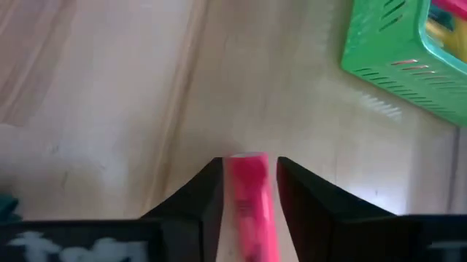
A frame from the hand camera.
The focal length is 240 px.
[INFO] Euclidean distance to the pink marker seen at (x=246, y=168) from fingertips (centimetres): 0.4
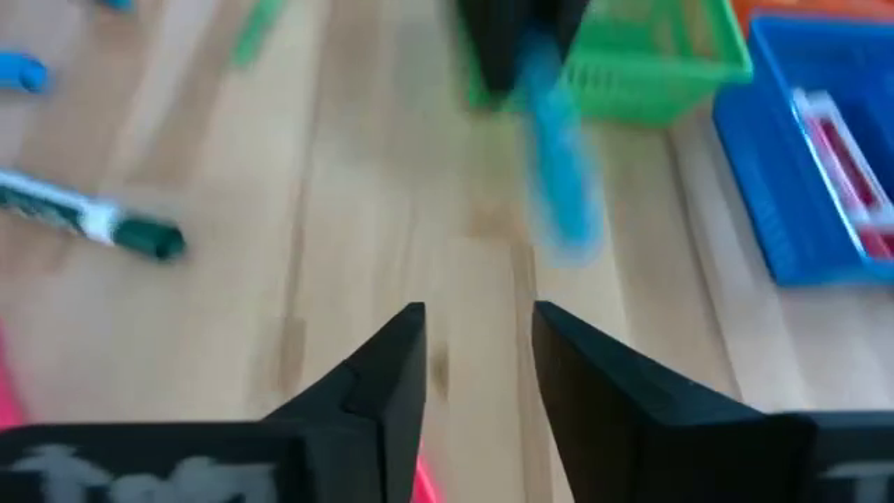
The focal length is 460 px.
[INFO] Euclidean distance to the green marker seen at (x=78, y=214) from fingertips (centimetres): 19.4
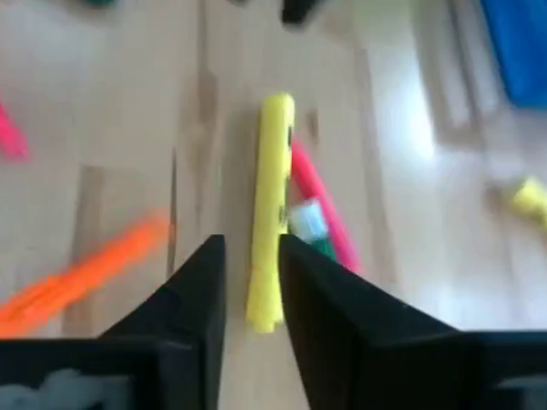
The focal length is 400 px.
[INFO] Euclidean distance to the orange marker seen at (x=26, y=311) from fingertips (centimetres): 10.6
